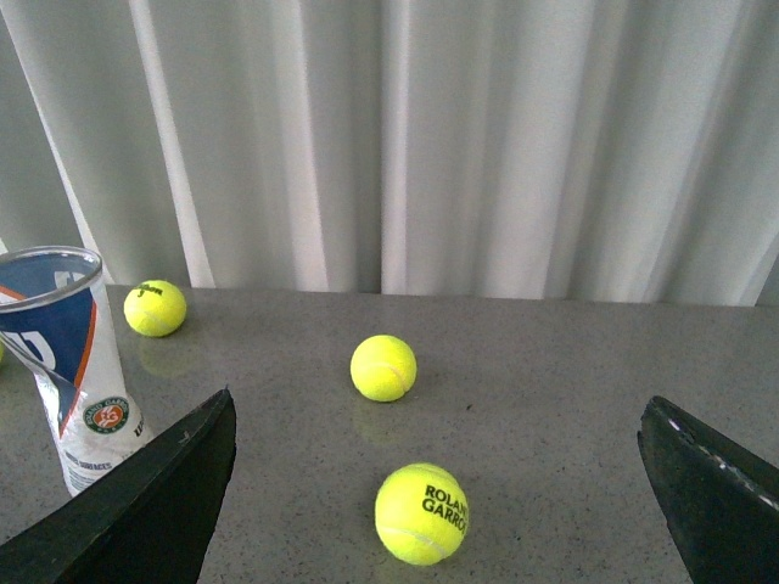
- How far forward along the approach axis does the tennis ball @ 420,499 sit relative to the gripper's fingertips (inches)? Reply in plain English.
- Along where the gripper points, the separation between its tips and the tennis ball @ 420,499 is 5.7 inches.
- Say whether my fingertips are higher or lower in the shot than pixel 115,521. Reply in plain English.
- In the shot, the fingertips appear higher than pixel 115,521.
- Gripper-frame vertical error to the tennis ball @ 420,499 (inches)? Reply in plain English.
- For the arm to point straight at the tennis ball @ 420,499, its up/down shift in the gripper's own frame is 8.7 inches down.
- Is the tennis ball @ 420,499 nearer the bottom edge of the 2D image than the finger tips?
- Yes.
